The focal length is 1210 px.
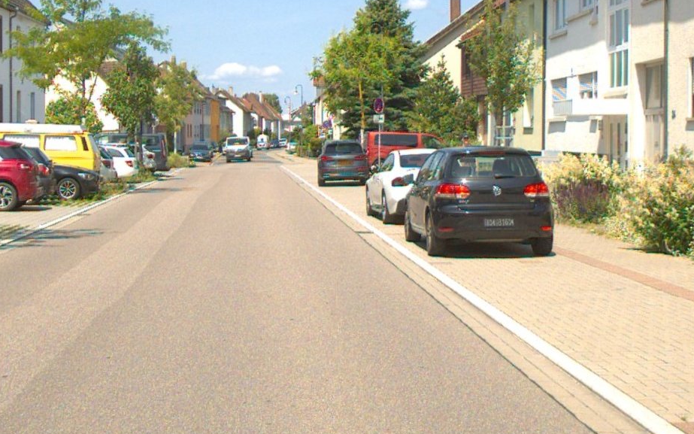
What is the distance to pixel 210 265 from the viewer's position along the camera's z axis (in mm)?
15409

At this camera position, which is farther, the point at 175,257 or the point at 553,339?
the point at 175,257

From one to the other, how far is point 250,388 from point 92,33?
30.5 m

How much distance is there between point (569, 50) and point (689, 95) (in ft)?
38.3

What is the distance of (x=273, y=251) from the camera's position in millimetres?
17714

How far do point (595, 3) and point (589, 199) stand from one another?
564 inches

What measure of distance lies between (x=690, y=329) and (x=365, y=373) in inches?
130

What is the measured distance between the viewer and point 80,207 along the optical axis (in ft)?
96.9

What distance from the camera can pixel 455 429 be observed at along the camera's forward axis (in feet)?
22.3

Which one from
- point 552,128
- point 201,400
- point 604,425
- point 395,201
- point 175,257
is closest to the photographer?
point 604,425

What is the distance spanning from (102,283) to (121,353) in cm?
459

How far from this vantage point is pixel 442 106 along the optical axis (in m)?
60.4

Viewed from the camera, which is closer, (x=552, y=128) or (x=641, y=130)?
(x=641, y=130)

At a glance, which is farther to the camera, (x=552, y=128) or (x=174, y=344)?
(x=552, y=128)

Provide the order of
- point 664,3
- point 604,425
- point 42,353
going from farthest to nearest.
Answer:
point 664,3 > point 42,353 > point 604,425

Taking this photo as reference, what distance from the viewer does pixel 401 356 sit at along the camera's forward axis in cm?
912

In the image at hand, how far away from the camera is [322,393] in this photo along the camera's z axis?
299 inches

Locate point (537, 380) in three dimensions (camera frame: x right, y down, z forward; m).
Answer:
(1.26, 1.03, 8.20)

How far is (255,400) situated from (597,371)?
244cm

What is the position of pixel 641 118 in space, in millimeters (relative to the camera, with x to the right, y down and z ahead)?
(7792, -2500, 32474)

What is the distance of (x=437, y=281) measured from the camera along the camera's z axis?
14.0 m

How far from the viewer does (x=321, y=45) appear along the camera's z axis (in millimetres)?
50374

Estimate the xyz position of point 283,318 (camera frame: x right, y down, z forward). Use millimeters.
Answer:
(-577, 860, 10909)
